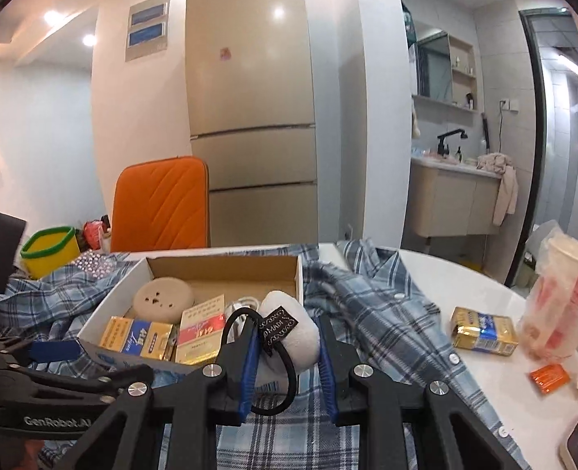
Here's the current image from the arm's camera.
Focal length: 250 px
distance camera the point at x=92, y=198 99.5 in
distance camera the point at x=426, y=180 45.9 in
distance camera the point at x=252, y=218 43.2 in
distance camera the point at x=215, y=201 41.7 in
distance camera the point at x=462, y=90 51.0 in
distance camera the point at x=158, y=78 47.8 in
